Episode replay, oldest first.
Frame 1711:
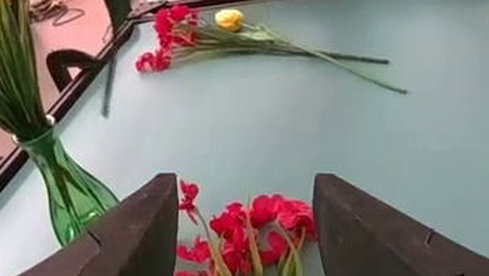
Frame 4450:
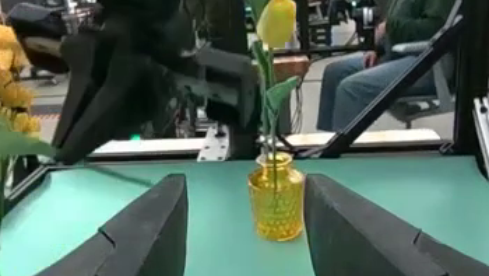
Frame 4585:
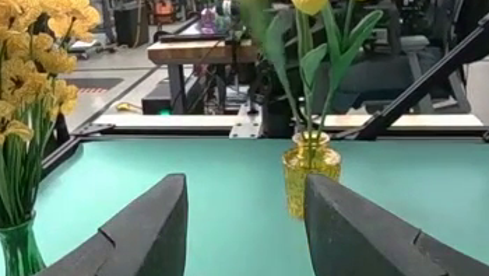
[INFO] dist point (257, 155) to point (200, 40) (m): 1.255
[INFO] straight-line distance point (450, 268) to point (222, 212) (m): 0.545
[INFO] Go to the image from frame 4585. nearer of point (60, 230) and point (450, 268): point (450, 268)
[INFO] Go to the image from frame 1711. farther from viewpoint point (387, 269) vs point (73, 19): point (73, 19)
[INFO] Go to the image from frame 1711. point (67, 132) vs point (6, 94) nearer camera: point (6, 94)
